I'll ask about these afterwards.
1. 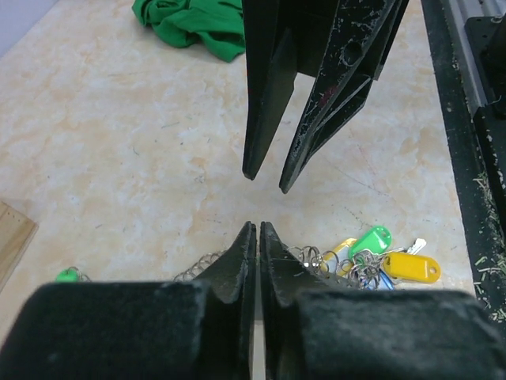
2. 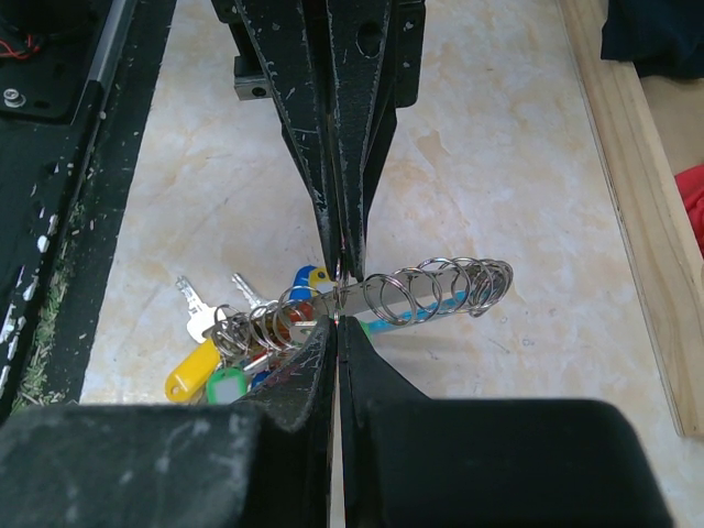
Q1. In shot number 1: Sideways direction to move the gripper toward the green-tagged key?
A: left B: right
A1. B

